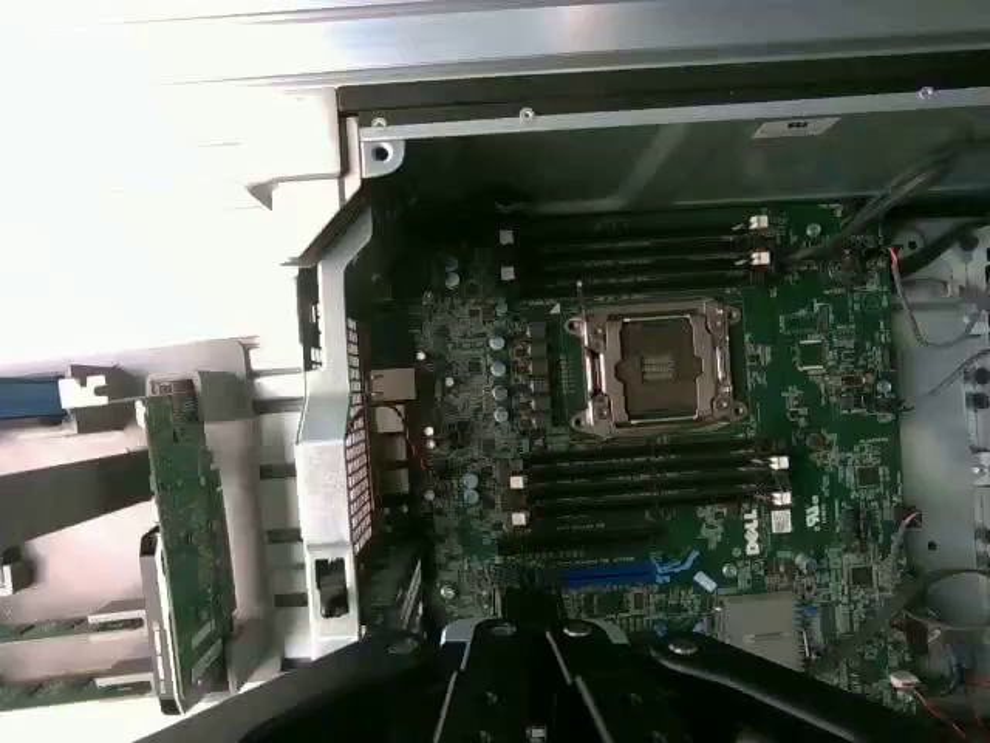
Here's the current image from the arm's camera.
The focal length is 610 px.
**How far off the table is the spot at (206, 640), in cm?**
4.2 centimetres

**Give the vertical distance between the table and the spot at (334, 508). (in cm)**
16.2 centimetres

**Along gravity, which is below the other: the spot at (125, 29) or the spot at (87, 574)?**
the spot at (87, 574)

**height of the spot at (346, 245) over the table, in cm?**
15.2 centimetres

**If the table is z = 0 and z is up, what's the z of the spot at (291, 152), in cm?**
16.8 centimetres

